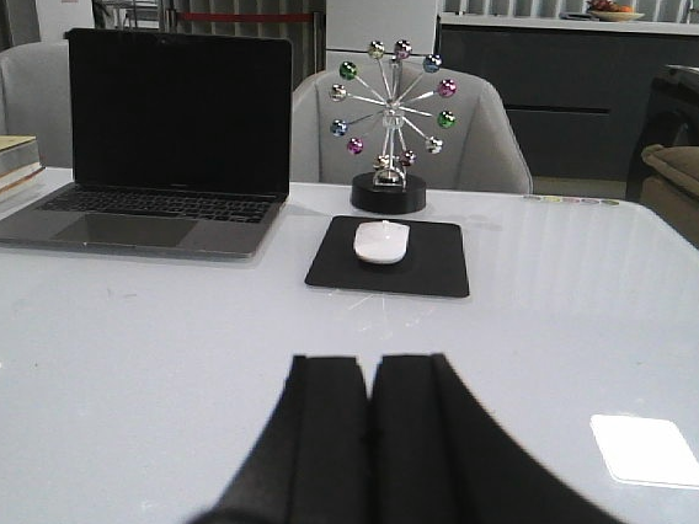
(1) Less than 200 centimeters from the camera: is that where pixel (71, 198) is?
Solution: Yes
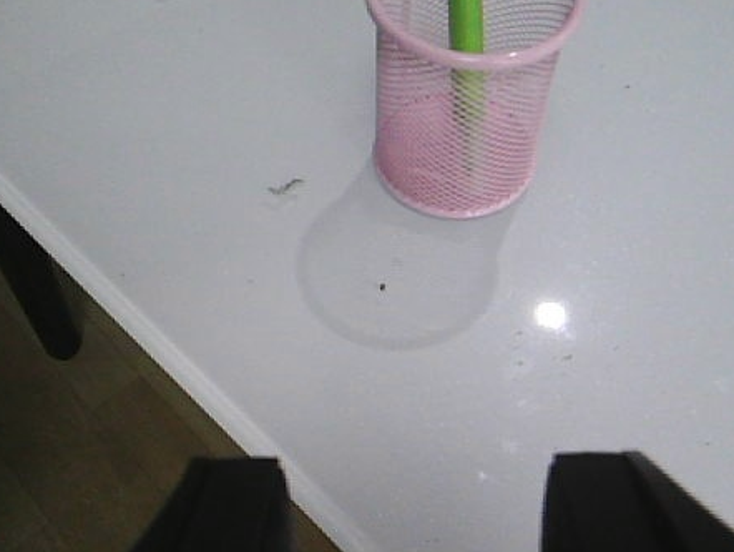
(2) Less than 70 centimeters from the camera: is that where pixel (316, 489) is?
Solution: Yes
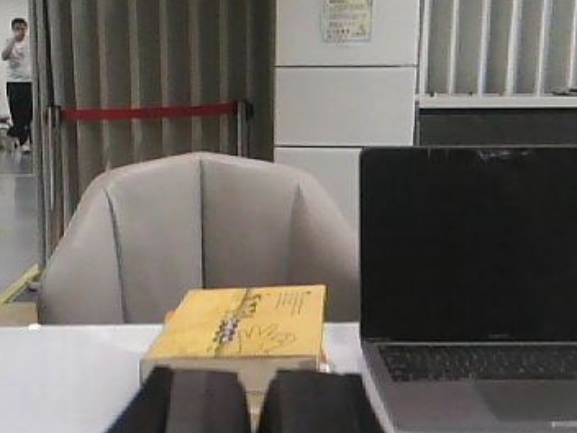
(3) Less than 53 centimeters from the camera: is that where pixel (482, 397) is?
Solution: No
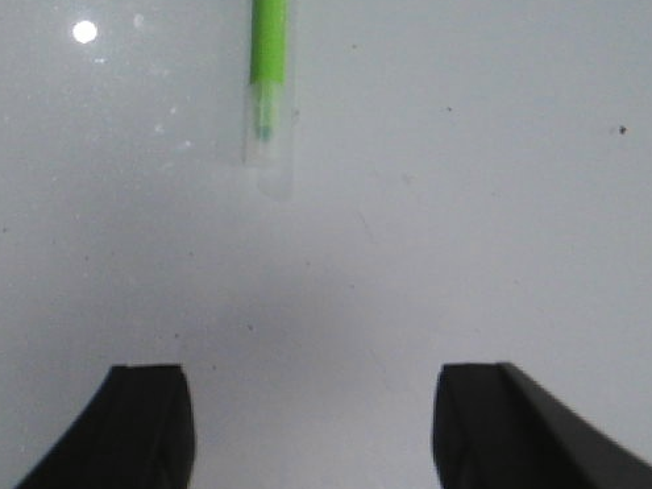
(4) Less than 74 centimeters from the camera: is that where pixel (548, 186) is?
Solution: Yes
